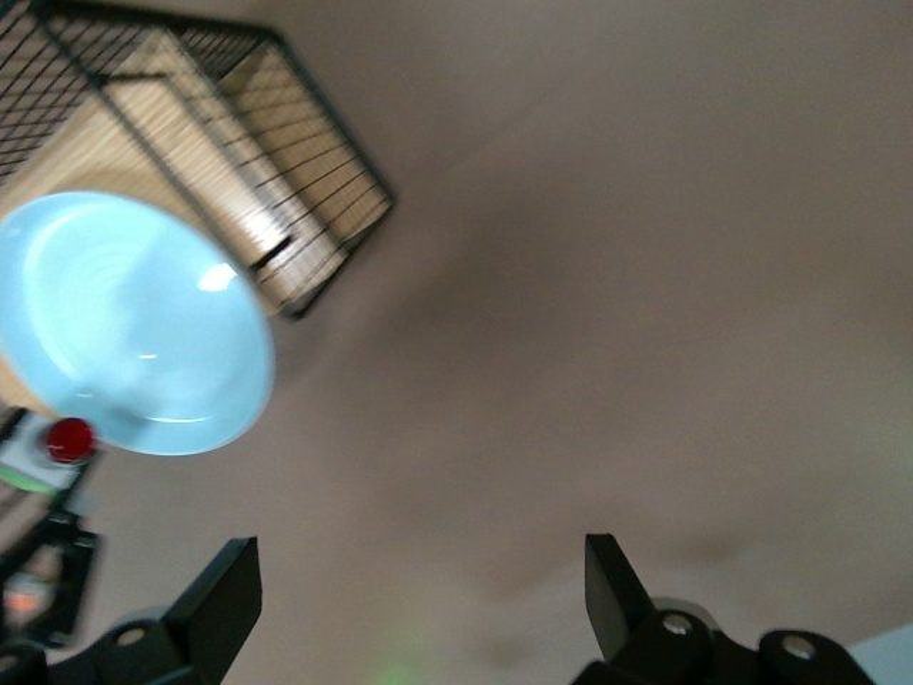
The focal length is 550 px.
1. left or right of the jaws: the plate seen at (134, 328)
Left
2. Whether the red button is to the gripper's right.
No
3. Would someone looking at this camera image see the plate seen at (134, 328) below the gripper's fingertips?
No
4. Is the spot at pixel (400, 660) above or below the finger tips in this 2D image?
Below
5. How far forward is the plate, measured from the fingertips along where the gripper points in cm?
19.8 cm
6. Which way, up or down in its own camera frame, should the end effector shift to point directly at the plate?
Up
